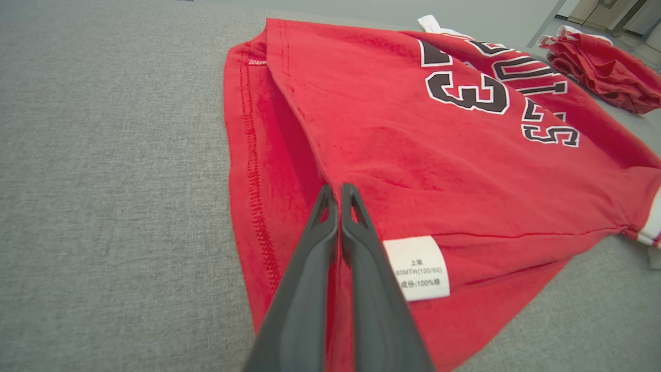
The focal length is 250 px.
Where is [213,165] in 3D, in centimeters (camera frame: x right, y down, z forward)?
(-6.4, -0.7, 13.7)

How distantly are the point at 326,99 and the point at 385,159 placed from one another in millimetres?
64

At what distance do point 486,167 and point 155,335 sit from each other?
0.211m

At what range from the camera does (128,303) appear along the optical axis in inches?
3.88

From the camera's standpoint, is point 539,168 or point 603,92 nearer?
point 539,168

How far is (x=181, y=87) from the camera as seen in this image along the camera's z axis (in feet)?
0.547

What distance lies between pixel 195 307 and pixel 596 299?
0.765ft

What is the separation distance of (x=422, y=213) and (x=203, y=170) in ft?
0.403

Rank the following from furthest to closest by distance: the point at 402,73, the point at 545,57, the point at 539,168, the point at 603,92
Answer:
the point at 545,57 → the point at 603,92 → the point at 402,73 → the point at 539,168

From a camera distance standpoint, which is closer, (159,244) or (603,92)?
(159,244)

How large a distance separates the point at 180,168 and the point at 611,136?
35.7 cm

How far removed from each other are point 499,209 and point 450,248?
0.047m

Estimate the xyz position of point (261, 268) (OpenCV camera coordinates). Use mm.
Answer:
(-31, 41, 113)

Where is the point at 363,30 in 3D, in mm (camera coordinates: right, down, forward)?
(32, -139, 237)

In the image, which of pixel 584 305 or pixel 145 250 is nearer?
pixel 145 250

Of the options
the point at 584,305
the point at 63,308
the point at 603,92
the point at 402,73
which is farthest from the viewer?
the point at 603,92

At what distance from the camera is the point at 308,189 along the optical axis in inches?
5.48

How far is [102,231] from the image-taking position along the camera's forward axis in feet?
0.359

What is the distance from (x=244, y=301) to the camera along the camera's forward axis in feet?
0.354

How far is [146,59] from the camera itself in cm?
18.0

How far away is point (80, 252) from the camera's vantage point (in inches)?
4.06

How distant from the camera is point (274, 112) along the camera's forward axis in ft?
0.552

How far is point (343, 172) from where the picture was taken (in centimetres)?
14.1
